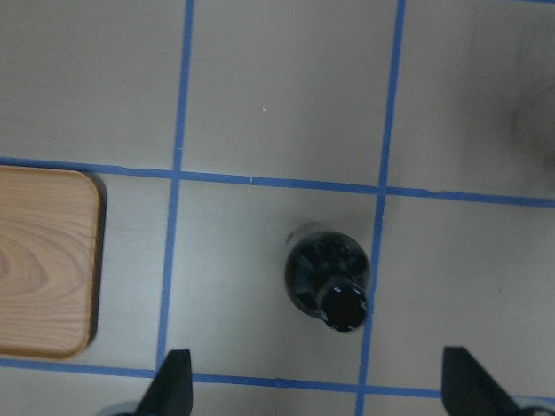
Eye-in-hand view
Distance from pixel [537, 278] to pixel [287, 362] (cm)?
Around 31.5 cm, point to point.
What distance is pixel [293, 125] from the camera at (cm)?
Looks like 47.9 cm.
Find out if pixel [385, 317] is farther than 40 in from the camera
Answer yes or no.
No
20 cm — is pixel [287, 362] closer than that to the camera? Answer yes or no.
No
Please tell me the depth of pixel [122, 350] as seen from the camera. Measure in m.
The depth is 0.490 m.
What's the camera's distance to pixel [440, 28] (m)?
About 0.473 m.
